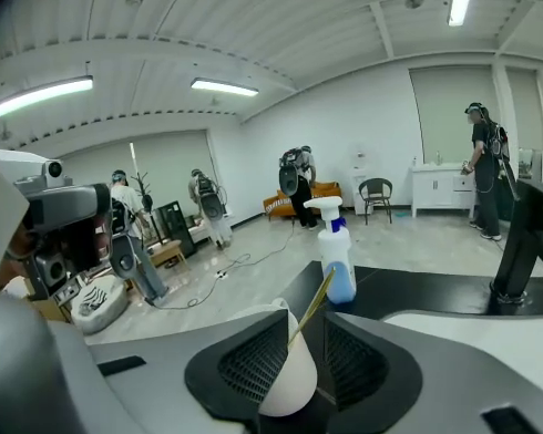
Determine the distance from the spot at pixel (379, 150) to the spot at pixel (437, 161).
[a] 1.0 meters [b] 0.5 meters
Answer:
a
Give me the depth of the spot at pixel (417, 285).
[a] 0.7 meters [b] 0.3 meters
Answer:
b
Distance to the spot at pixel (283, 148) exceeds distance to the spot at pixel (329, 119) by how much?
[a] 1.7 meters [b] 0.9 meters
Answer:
b
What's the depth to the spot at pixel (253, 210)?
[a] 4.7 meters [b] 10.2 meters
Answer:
a
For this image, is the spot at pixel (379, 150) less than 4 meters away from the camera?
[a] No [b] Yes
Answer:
b
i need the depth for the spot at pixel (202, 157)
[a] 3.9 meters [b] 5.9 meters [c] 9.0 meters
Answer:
a
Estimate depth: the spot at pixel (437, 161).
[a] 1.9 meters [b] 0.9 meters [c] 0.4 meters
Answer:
a
